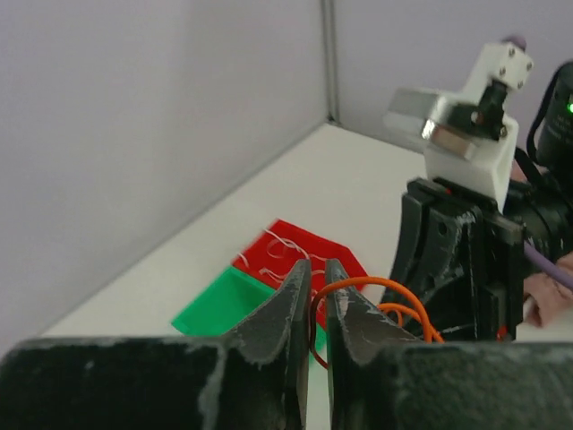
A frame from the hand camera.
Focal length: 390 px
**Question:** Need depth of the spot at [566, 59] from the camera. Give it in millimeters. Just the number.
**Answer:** 644

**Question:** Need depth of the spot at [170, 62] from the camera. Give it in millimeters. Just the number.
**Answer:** 684

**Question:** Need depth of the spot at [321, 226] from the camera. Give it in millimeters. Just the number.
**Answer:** 750

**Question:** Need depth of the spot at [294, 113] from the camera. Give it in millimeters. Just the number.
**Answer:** 977

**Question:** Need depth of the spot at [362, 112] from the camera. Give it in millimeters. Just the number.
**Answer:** 1025

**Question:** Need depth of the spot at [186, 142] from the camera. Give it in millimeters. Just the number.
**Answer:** 770

